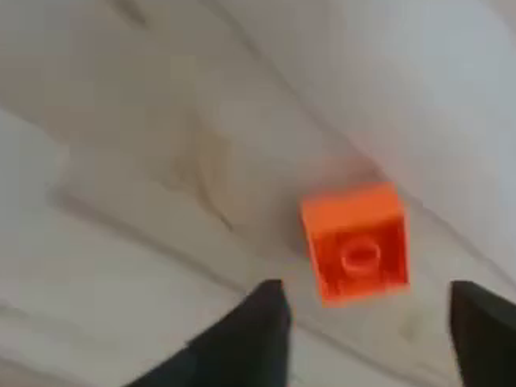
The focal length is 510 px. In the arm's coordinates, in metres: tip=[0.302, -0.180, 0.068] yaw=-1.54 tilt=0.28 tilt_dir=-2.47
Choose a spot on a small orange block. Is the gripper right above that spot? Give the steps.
Small orange block: at (355, 244)
Where the gripper would land: (325, 147)
Error right in the image ≈ 0.007 m
Error up in the image ≈ -0.026 m
Image right, in the arm's axes = (cos(yaw), sin(yaw)) = (cos(-1.54), sin(-1.54)) = (0.031, -1.000)
Image up, in the arm's axes = (-sin(yaw), cos(yaw)) = (1.000, 0.031)
Move = error right * image right + error up * image up = 0.007 * (0.031, -1.000) + (-0.026) * (1.000, 0.031) = (-0.026, -0.008) m
Goal = tip + move = (0.302, -0.180) + (-0.026, -0.008) = (0.276, -0.188) m
Length of the move = sqrt((-0.026)^2 + (-0.008)^2) = 0.027 m
Lined up (within 0.02 m)? 0.027 >= 0.02, so no
